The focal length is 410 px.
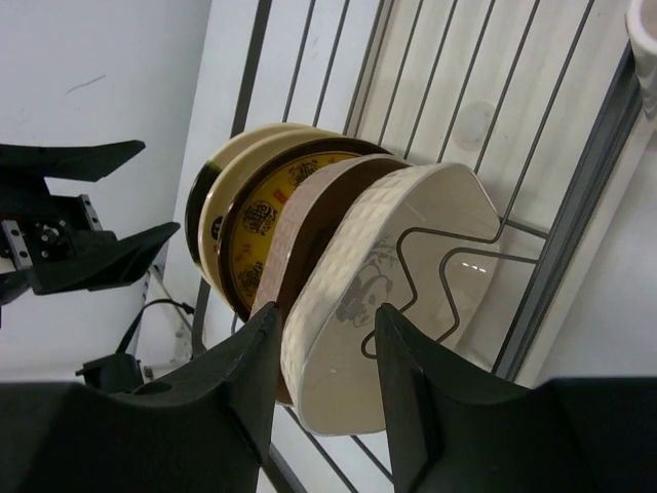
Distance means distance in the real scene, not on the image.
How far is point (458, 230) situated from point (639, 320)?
0.12 m

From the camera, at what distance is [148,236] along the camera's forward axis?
1.191ft

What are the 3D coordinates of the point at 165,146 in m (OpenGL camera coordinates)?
(-0.350, 0.217, -0.827)

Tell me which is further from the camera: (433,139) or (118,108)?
(118,108)

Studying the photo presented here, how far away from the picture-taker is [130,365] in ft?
1.97

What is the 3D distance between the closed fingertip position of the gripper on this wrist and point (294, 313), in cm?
2.7

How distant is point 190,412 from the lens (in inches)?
2.10

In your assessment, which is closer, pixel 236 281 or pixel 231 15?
pixel 236 281

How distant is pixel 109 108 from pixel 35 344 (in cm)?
52.4

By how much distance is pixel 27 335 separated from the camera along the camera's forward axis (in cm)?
83.3

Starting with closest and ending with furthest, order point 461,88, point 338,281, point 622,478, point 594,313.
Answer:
point 622,478 → point 338,281 → point 594,313 → point 461,88

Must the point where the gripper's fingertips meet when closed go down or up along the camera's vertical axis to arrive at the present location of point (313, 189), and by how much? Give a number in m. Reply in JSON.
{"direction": "up", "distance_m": 0.049}

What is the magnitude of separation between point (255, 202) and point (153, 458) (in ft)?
0.70

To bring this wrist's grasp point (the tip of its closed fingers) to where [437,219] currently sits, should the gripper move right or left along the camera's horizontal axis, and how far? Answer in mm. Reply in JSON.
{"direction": "right", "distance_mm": 58}

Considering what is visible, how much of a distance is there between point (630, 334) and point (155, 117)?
0.83 m

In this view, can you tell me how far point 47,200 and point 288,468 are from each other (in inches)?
15.23

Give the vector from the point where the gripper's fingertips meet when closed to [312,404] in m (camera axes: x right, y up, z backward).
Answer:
(-0.008, -0.049, -0.037)

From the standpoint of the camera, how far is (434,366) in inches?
3.40

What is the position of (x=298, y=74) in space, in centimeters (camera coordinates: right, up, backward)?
(-4.7, 21.8, -49.5)

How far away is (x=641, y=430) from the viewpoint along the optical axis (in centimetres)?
3.2

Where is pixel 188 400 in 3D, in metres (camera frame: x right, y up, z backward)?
(-0.023, -0.023, -0.062)

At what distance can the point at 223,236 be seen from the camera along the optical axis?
9.73 inches

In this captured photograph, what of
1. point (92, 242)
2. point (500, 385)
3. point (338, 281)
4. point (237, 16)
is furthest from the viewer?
point (237, 16)

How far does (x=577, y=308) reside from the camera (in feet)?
0.83

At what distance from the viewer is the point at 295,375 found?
0.16 metres

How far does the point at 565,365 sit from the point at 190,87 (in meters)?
0.81

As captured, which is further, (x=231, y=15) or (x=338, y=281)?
(x=231, y=15)
